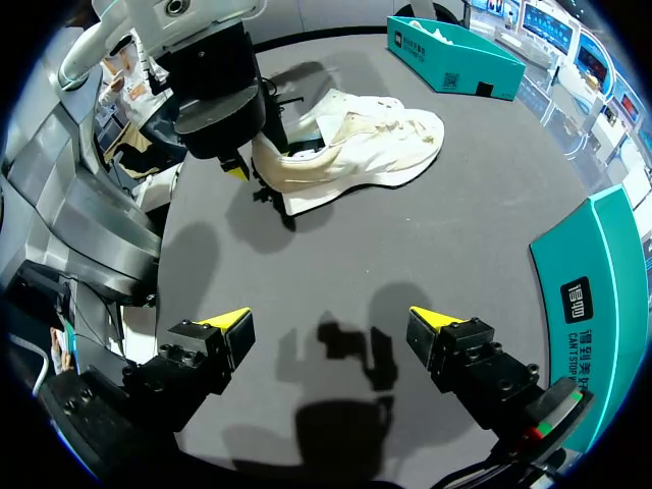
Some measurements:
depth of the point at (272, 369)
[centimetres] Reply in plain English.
Measured from the camera, the point at (272, 369) is 21.6 centimetres away.

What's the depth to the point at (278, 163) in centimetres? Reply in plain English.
By my estimate, the point at (278, 163) is 24.6 centimetres from the camera.

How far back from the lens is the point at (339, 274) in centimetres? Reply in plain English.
The camera sees the point at (339, 274) at a depth of 25.6 centimetres.

